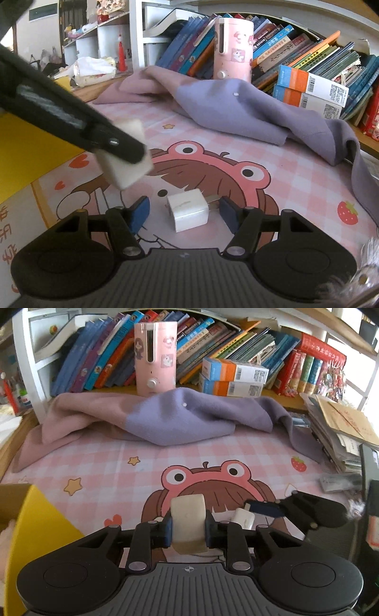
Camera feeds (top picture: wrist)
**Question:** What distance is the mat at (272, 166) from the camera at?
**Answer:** Around 20.9 centimeters.

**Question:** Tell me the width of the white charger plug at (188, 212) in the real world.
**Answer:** Around 3.0 centimeters.

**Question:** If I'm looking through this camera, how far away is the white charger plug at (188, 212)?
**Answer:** Around 13.0 centimeters.

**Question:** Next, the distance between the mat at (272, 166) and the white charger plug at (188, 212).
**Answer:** Around 14.1 centimeters.

